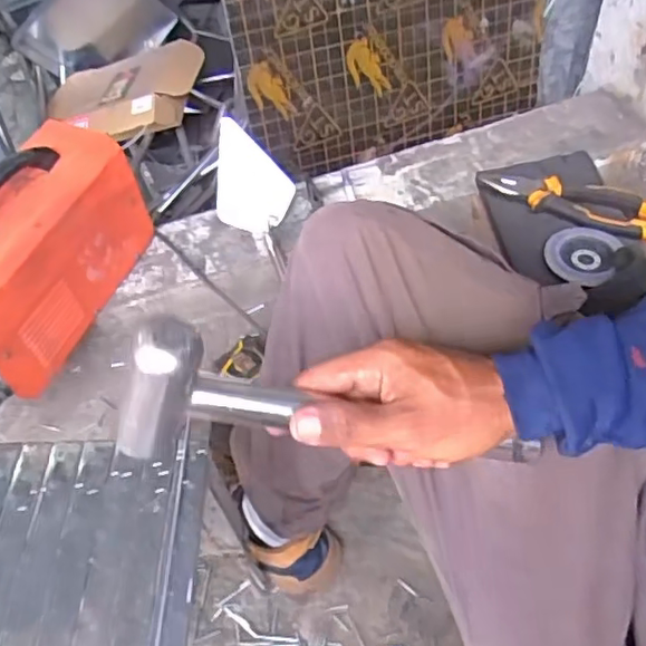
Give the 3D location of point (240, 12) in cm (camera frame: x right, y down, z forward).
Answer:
(-12.6, -47.4, 98.3)

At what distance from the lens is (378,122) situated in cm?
118.3

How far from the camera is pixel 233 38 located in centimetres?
99.9

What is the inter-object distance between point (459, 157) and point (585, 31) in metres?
0.399

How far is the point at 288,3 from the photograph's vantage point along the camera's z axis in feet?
3.270

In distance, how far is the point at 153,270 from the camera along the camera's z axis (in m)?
1.013

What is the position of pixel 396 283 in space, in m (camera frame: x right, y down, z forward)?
(0.053, -0.029, 0.483)

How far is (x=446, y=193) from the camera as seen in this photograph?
1.066m

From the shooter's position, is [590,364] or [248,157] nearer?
[590,364]

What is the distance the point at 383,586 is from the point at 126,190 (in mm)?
635

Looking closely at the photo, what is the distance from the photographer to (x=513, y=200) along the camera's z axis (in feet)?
2.461

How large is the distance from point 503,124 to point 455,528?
2.894 feet

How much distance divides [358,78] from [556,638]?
3.143 ft

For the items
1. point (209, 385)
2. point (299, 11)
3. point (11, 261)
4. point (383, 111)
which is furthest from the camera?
point (383, 111)

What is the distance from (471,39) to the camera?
112.8cm

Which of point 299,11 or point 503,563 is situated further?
point 299,11

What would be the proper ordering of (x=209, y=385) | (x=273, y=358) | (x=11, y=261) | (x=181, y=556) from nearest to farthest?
(x=209, y=385) < (x=181, y=556) < (x=273, y=358) < (x=11, y=261)

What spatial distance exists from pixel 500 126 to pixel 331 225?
0.736 metres

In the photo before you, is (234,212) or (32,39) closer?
(234,212)

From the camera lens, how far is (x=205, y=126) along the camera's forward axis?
1730 mm

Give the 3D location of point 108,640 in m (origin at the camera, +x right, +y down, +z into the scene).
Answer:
(-0.141, 0.208, 0.442)

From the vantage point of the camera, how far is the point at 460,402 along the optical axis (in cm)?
37.0

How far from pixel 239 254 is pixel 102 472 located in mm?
561
